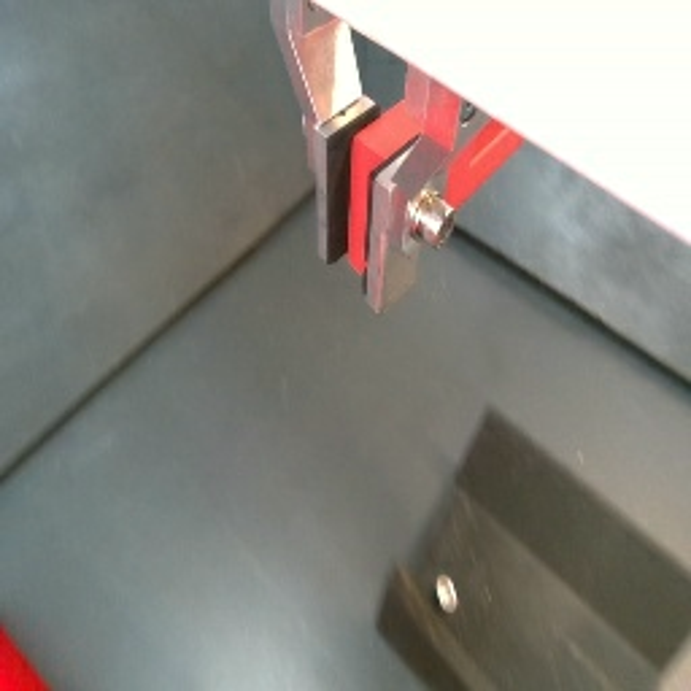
1. Report the depth value at the spot at pixel (198, 670). Use centimeters. Tell me briefly.
It's roughly 21.1cm from the lens.
2. Does the spot at pixel (565, 336) or the spot at pixel (686, 516) sit farther from the camera? Tell me briefly.
The spot at pixel (565, 336) is deeper.
3. Estimate the distance from the camera to the spot at pixel (233, 441). Use centimeters. Tell me briefly.
Estimated at 27.0cm.
4. What distance separates the spot at pixel (686, 516) from the spot at pixel (233, 441) (centimeters)? Tell me briefly.
approx 27.5cm
5. What's the length of the vector from the spot at pixel (128, 584) to the spot at pixel (44, 479) (centimeters)? Tell me briefly.
They're about 8.0cm apart.
6. How far is the spot at pixel (128, 584) from where the picture was taken (centimeters)? Tell me briefly.
Roughly 23.0cm from the viewpoint.
7. does the camera sit more than 10cm from the spot at pixel (344, 506)
yes
